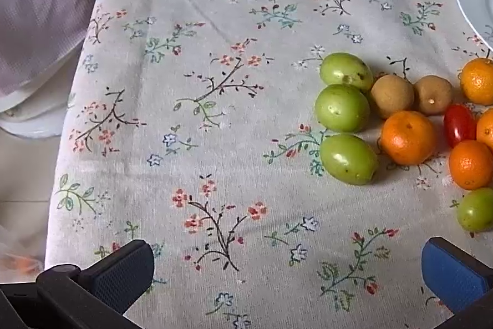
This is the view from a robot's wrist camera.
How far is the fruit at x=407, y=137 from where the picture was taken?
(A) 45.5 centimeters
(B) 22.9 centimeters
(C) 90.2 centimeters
B

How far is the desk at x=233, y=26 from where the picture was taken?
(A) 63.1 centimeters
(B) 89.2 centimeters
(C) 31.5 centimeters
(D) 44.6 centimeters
C

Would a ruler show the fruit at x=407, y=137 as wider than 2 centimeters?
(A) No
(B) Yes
B

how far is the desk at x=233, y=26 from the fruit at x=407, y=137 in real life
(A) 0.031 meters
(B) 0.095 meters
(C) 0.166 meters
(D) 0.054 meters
C

